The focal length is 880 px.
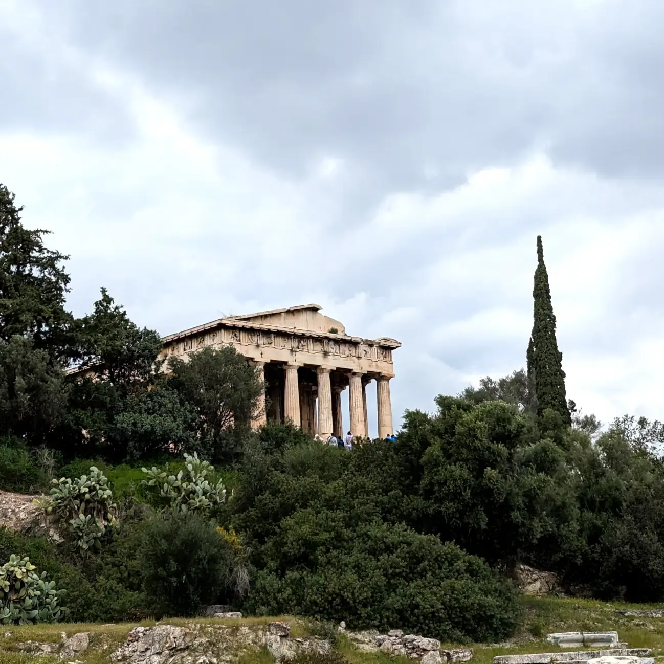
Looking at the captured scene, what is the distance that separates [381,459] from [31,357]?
12152 millimetres

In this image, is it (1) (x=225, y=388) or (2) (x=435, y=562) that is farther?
(1) (x=225, y=388)

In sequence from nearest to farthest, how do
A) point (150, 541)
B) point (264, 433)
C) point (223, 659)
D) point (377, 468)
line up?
point (223, 659) < point (150, 541) < point (377, 468) < point (264, 433)

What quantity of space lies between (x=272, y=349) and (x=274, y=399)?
17.6 ft

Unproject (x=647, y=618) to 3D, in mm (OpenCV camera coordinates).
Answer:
(8012, 7272, 22453)

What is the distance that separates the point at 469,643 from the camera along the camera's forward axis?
19172mm

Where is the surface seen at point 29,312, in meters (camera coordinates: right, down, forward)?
(-10.42, -0.68, 30.50)

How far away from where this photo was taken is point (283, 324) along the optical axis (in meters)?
47.2

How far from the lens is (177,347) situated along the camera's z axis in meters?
45.9

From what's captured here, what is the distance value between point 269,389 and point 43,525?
27.4 meters

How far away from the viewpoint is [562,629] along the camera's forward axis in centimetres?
2086

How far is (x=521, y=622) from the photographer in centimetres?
2070

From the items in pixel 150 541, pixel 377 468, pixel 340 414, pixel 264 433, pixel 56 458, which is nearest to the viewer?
pixel 150 541

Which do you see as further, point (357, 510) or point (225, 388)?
point (225, 388)

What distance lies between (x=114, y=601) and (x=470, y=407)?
1045 cm

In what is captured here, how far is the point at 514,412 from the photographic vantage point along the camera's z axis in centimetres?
2383

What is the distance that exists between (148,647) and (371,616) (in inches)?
201

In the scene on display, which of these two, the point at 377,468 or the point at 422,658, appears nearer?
the point at 422,658

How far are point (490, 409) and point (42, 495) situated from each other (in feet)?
41.0

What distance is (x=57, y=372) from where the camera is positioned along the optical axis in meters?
29.7

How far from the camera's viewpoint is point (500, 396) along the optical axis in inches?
1969

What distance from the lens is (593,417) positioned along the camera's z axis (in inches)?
2092

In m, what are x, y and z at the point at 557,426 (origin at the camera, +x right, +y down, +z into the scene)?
(9.01, 3.77, 35.34)
